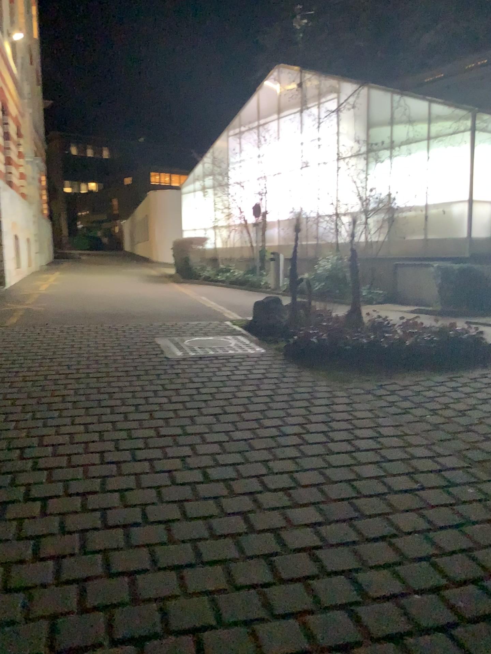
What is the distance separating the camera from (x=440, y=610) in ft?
6.85

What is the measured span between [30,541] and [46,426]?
157cm

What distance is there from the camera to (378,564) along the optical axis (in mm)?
2365

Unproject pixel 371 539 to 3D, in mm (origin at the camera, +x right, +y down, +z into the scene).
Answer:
(598, 1039, 2564)

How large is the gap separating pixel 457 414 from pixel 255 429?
1651 millimetres

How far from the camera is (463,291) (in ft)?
15.3

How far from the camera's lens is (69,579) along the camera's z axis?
2.21 metres

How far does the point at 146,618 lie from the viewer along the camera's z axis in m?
2.00

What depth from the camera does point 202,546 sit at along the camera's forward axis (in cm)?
247

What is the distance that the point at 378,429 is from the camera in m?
4.02

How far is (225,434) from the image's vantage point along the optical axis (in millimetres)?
3889

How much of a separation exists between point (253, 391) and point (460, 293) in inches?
79.2

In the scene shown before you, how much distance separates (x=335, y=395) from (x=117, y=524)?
2.65 m

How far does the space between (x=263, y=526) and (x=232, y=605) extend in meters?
0.61

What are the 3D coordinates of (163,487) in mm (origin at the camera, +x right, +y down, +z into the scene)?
(-453, 944, 3037)

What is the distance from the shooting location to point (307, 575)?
2293 mm

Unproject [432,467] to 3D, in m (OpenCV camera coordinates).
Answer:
(1.16, 0.91, 3.35)
